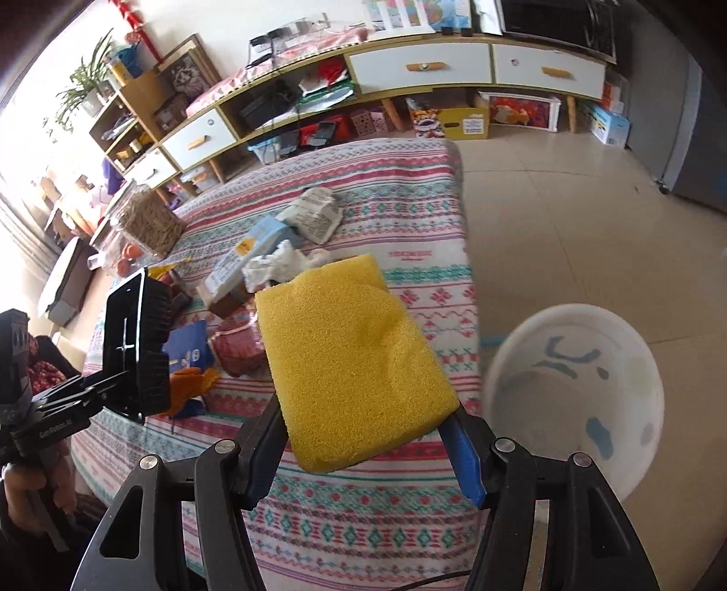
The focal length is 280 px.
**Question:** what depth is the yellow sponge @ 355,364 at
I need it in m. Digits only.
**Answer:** 0.094

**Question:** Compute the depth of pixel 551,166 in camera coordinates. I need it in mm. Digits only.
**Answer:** 666

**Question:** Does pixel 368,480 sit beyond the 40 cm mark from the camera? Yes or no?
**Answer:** No

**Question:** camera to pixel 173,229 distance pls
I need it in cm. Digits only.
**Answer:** 38.9

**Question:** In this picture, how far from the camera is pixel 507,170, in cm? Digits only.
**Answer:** 69.8

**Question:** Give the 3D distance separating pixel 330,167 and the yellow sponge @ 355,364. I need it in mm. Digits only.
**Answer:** 353

